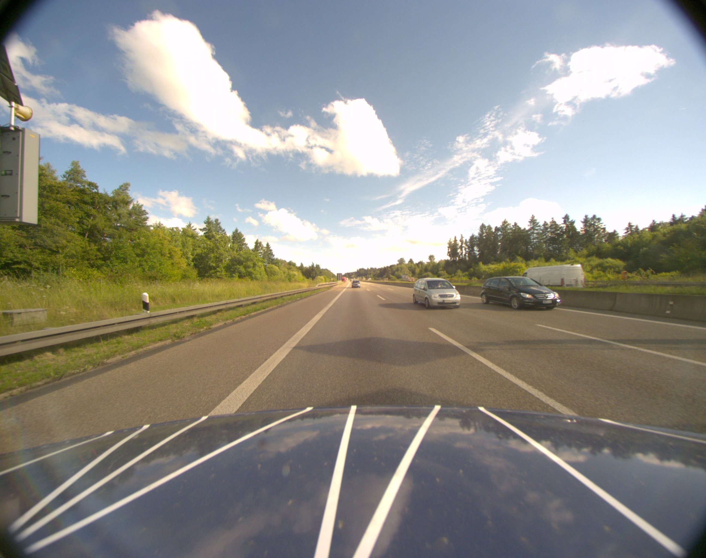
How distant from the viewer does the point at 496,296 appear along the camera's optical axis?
1307 cm

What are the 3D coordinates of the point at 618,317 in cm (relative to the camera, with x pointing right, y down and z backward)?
(1004, 135, -944)

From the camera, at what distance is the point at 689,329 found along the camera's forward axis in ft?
23.5

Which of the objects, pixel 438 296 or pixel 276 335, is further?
pixel 438 296

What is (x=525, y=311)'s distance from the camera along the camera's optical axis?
11.6 metres

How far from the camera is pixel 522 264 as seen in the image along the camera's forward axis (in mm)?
53964

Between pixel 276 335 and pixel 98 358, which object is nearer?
pixel 98 358

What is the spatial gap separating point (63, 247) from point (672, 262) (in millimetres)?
84112

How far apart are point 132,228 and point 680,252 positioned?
89.3 meters

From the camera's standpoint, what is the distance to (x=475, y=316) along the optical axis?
10.7 meters

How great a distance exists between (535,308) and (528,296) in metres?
0.70

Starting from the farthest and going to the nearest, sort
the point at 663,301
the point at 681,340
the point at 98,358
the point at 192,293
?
the point at 192,293 → the point at 663,301 → the point at 681,340 → the point at 98,358

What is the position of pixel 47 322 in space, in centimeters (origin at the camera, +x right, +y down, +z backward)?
(-664, 88, -537)

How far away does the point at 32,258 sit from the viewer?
29.7m

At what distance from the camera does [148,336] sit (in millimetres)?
7012

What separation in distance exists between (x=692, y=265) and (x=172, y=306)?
181ft

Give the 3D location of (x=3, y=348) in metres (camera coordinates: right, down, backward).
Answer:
(-5.44, 1.03, -3.84)

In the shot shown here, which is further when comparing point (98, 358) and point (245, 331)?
point (245, 331)

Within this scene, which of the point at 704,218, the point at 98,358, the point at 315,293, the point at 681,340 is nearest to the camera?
the point at 98,358

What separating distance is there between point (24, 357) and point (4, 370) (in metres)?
0.65

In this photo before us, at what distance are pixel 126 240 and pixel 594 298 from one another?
54.8 metres

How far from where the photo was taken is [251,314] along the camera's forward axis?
12000 millimetres

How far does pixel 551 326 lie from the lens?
26.4 ft
